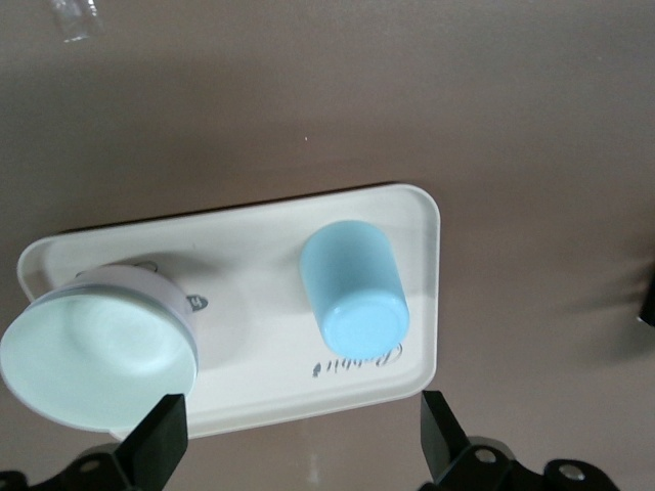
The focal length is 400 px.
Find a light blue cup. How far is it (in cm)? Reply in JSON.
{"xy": [349, 271], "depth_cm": 25.4}
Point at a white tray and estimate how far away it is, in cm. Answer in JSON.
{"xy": [269, 370], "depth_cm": 36.1}
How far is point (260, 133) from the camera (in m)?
0.26
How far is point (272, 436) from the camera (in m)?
0.41
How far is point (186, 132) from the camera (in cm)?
25.7
